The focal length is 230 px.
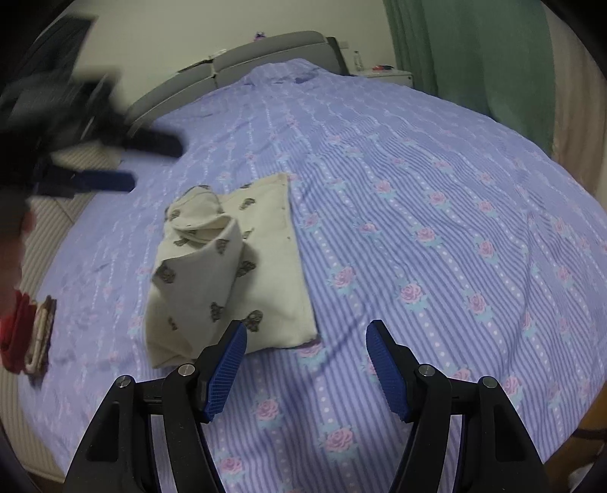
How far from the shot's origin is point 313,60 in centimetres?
119.9

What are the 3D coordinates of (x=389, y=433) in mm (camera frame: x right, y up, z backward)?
(61, -126, -129)

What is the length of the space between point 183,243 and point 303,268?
15.7 cm

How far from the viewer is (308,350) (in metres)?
0.183

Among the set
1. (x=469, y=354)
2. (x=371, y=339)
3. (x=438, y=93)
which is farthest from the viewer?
(x=438, y=93)

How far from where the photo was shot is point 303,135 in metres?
0.404

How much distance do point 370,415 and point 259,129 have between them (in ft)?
1.879

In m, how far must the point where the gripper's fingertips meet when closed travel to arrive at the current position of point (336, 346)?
0.064

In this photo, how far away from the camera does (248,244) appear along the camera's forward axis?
252 mm

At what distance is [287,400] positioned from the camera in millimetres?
165

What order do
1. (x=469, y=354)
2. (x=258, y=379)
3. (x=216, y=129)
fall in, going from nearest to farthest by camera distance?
1. (x=469, y=354)
2. (x=258, y=379)
3. (x=216, y=129)

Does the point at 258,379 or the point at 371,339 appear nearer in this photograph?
the point at 371,339

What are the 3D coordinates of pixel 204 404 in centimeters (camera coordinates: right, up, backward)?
(-3.3, -4.6, -6.0)

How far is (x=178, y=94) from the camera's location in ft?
4.027

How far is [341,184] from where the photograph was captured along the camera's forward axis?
285 millimetres

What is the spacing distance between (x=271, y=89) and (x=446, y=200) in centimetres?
100.9

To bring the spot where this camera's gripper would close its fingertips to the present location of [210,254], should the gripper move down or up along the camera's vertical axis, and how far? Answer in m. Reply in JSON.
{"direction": "up", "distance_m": 0.042}

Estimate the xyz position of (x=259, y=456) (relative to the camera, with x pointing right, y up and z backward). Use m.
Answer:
(-0.038, -0.160, -0.139)

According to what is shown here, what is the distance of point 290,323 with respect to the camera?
19.4cm

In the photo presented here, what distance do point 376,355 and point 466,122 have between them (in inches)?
20.12

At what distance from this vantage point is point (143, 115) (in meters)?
1.243

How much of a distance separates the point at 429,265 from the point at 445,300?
1.49 inches

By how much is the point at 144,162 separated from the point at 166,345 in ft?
2.807

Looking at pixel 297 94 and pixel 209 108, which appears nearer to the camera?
pixel 297 94

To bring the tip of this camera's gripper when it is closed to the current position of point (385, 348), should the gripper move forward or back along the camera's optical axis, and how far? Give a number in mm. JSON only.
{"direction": "back", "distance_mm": 40}

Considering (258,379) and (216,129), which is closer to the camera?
(258,379)

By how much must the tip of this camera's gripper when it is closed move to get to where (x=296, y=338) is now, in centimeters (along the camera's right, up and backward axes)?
(-0.9, -2.8, -5.7)
